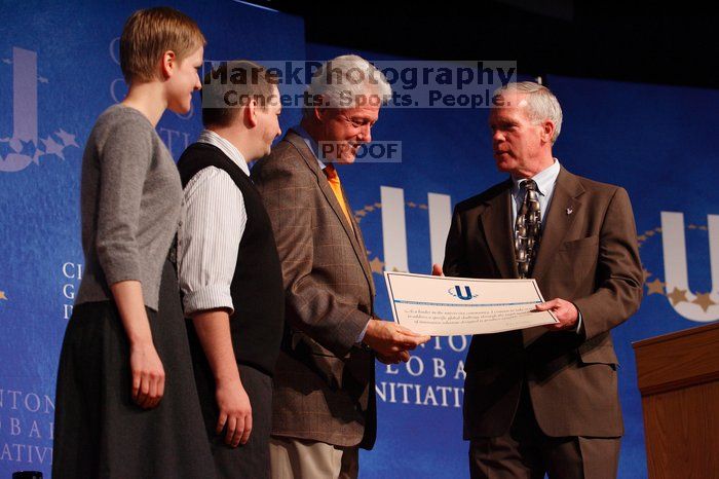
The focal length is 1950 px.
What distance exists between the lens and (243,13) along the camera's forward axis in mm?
8658

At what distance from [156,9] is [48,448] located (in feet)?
10.2

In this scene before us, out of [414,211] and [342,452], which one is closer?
[342,452]

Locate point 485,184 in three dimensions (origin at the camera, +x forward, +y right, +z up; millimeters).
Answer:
(9841, 634, 277)

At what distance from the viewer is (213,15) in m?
8.42

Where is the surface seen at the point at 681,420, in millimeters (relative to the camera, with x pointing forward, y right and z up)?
(5231, 862, -485)

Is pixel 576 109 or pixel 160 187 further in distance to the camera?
pixel 576 109

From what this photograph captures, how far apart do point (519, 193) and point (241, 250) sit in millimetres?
1888

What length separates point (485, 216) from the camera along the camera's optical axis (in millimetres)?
5965

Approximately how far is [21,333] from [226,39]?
208 centimetres

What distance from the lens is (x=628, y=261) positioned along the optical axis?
5593mm

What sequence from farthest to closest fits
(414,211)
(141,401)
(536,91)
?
1. (414,211)
2. (536,91)
3. (141,401)

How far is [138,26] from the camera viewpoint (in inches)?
157

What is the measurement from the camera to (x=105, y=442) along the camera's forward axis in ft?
11.3

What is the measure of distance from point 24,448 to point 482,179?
12.3 feet

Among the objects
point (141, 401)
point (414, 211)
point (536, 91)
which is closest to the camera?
point (141, 401)

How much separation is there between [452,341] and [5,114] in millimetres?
2896

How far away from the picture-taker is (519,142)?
6.09 meters

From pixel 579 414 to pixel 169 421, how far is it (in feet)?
6.40

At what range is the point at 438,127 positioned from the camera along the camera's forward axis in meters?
9.74

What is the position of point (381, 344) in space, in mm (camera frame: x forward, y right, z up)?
(4994, 56, -269)

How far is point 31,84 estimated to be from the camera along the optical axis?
7.30m
